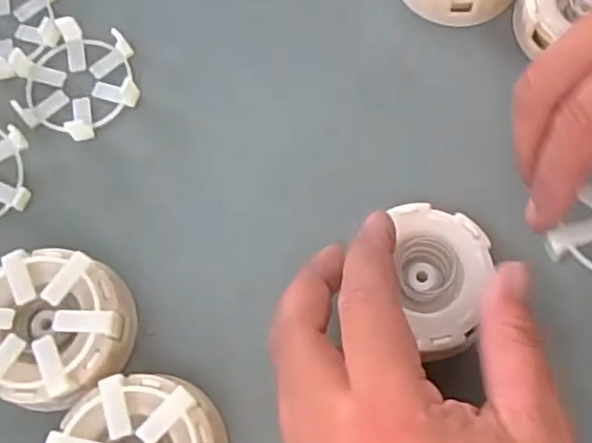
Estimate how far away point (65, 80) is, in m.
0.302
